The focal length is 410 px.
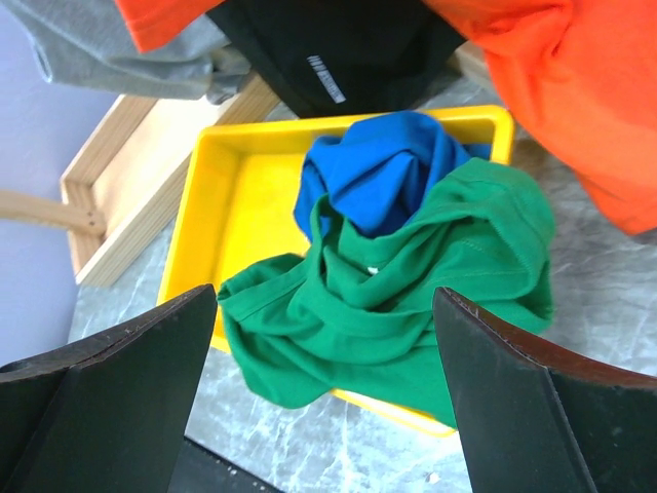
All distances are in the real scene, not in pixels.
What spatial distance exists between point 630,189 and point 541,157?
9.1cm

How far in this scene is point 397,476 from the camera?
35.3 cm

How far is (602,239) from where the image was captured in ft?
0.99

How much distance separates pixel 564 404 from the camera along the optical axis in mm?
64

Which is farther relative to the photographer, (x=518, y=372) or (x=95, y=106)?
(x=95, y=106)

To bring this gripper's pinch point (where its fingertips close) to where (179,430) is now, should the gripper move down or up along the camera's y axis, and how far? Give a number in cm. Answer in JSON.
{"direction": "down", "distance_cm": 3.6}

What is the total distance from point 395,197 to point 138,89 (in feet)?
1.01

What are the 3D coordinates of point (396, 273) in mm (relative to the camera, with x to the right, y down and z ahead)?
(40, 20, 269)

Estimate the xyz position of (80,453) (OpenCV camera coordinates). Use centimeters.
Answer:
(-4.7, 3.8, 7.3)

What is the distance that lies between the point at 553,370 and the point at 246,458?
45.5 centimetres

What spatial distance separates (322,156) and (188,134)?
1.141 feet

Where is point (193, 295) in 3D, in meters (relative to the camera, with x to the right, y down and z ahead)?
(-0.046, 0.016, 0.130)

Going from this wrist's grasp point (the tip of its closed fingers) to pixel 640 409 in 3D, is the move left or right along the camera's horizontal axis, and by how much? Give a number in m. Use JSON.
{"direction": "right", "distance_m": 0.042}

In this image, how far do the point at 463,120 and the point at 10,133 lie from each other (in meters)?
0.74

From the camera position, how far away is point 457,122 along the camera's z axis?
1.052ft

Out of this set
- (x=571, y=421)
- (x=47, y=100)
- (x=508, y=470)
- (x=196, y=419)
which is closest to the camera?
(x=571, y=421)

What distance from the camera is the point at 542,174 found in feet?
1.09

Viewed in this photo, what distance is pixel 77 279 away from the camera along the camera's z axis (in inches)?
24.54

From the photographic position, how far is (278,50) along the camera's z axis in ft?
1.06

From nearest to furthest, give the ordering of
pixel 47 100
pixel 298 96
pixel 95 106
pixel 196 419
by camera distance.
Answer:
1. pixel 298 96
2. pixel 196 419
3. pixel 47 100
4. pixel 95 106

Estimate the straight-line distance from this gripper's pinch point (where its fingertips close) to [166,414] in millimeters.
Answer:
64

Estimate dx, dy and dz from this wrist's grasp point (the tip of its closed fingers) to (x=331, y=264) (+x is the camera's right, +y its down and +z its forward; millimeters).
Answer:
(1, -3, 167)

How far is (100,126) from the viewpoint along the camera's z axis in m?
0.68

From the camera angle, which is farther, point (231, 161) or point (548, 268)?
point (231, 161)

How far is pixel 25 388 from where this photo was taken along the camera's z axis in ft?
0.20

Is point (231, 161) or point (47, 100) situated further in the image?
point (47, 100)

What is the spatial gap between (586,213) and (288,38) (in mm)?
269
